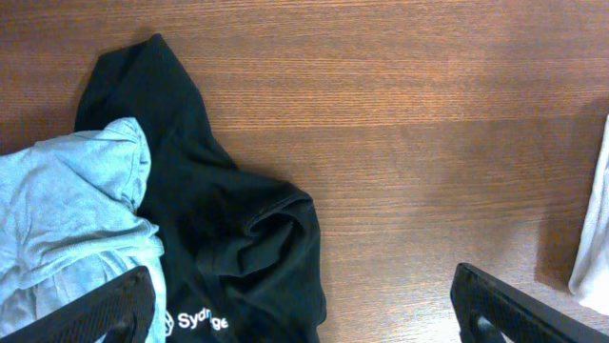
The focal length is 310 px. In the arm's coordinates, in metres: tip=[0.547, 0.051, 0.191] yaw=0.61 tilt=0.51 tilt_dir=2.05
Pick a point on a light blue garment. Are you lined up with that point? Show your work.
Light blue garment: pixel (77, 238)
Going straight down, the gripper lands at: (288, 221)
Gap right in the picture: about -0.163 m
Gap up in the picture: about -0.012 m
Picture right, in the arm's axes = (cos(yaw), sin(yaw)) = (cos(0.61), sin(0.61)) = (0.820, 0.573)
Picture up, in the arm's axes = (-sin(yaw), cos(yaw)) = (-0.573, 0.820)
Move = gap right * picture right + gap up * picture up = -0.163 * (0.820, 0.573) + (-0.012) * (-0.573, 0.820) = (-0.127, -0.103) m
Target = tip + move = (0.547, 0.051) + (-0.127, -0.103) = (0.420, -0.052) m
Distance to move = sqrt((-0.127)^2 + (-0.103)^2) = 0.164 m
Lined up (within 0.02 m)? 0.164 >= 0.02, so no
